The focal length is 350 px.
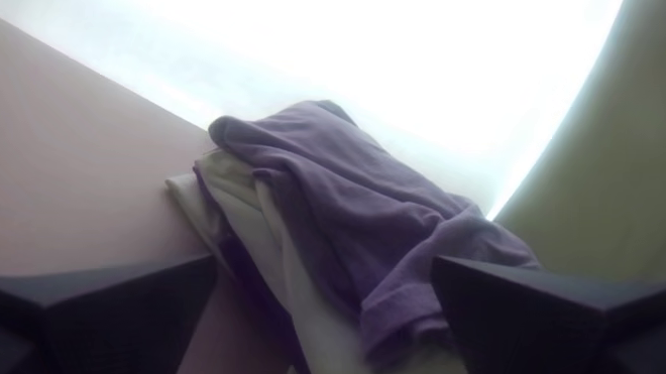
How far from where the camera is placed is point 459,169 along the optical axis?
740 mm

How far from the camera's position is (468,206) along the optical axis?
0.248 metres

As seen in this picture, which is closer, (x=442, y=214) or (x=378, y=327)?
(x=378, y=327)

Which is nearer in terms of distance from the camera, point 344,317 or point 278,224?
point 344,317

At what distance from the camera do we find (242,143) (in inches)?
10.68

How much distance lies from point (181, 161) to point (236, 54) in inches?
11.94

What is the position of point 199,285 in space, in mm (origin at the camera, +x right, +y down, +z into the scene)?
(-40, 30, 95)

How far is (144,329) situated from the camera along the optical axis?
6.5 centimetres

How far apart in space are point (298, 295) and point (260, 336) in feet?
0.259

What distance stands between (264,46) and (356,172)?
0.465 metres

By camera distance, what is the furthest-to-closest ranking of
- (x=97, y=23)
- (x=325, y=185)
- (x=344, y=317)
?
1. (x=97, y=23)
2. (x=325, y=185)
3. (x=344, y=317)

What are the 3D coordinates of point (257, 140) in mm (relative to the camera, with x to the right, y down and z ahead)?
(-59, -36, 268)

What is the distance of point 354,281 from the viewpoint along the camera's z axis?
7.97 inches

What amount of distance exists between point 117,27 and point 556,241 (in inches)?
47.92

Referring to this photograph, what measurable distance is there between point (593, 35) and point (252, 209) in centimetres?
88.9

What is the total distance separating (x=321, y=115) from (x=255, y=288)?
16.2 centimetres

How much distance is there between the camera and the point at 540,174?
2.442 feet

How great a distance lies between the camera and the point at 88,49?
0.561 m

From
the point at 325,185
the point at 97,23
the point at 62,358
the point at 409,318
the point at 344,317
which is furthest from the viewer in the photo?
the point at 97,23

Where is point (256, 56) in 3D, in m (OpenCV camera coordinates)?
(-0.145, -0.248, 0.619)

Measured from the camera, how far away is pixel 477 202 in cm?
77.5

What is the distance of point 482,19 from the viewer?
0.613 metres
